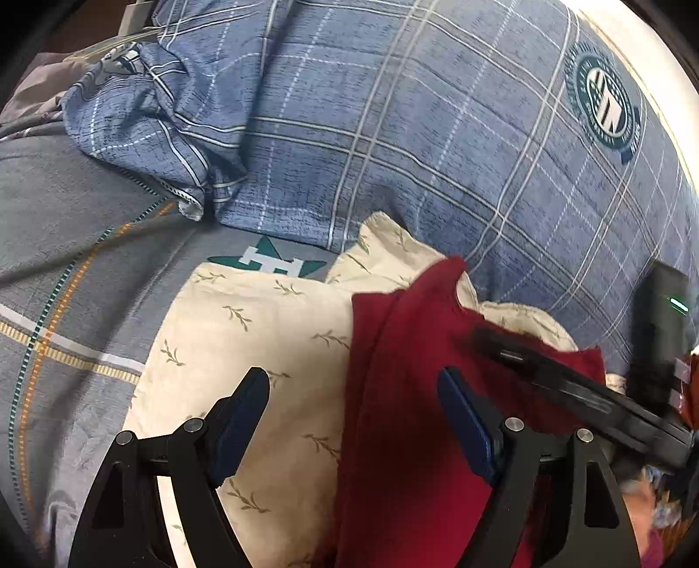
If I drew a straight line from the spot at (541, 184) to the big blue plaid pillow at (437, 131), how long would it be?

About 11.9 cm.

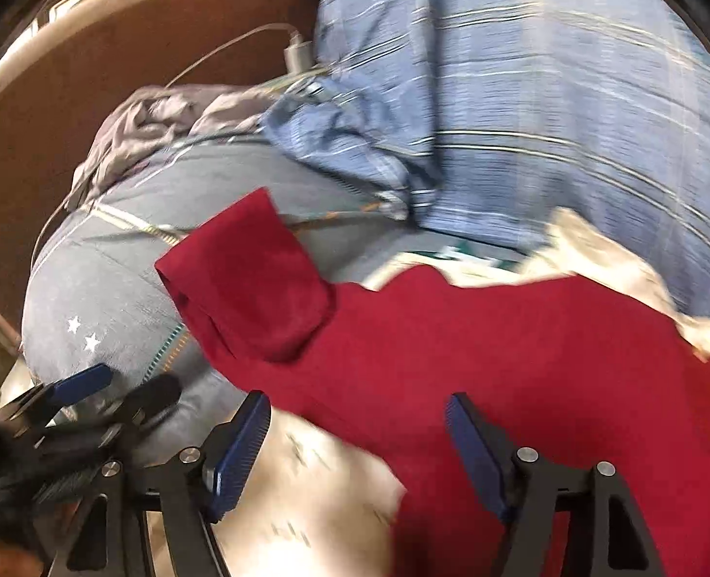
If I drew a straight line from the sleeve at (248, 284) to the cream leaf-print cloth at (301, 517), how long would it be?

About 14.4 cm.

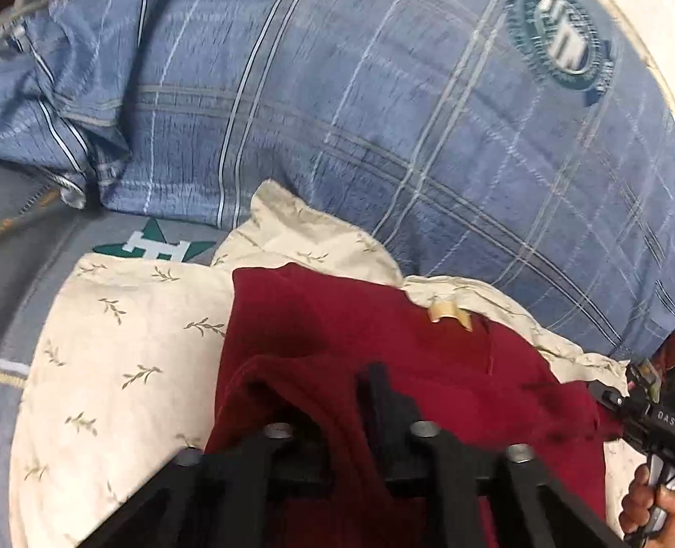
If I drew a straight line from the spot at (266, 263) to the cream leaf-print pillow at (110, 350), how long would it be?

About 13.1 cm.

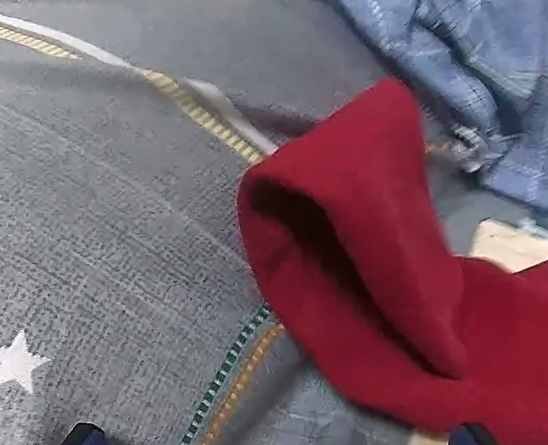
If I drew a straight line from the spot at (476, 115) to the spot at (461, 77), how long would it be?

About 2.9 cm.

